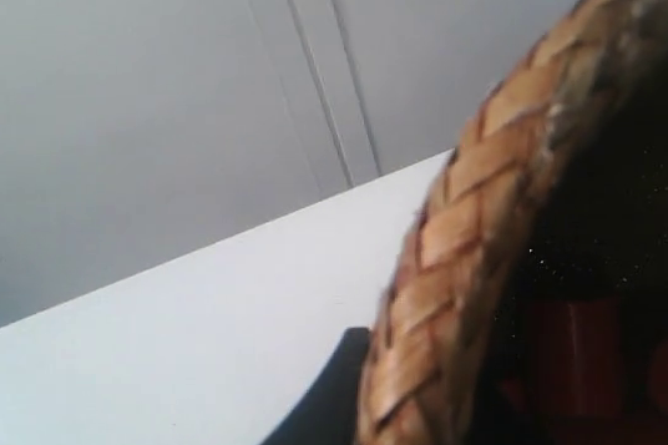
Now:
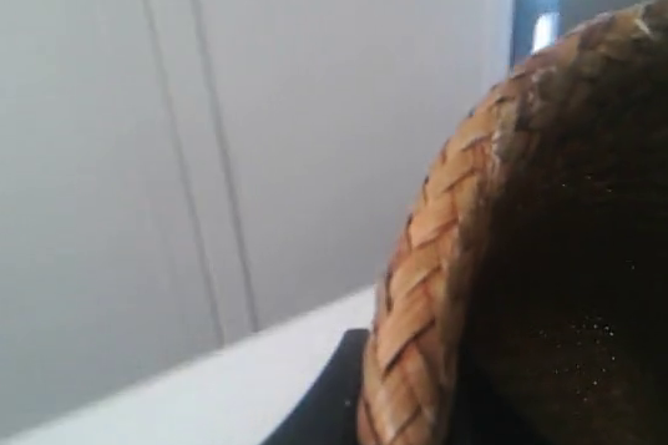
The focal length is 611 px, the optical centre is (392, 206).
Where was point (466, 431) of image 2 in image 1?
on the gripper
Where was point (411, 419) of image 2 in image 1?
moved
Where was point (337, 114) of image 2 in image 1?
out of view
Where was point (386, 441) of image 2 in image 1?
moved
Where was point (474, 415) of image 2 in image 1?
on the gripper
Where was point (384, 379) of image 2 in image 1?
moved
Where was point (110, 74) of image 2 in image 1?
out of view
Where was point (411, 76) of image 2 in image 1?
out of view
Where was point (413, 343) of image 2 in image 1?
moved
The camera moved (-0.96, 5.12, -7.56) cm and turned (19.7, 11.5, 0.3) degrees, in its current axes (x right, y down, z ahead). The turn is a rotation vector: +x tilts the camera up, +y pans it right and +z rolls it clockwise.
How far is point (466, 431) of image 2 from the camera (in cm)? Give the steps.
Same point in image 1: it moves with the camera, so can't triangulate
Depth: about 7.9 cm
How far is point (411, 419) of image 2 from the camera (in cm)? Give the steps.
Same point in image 1: it moved, so can't triangulate
Depth: about 7.4 cm
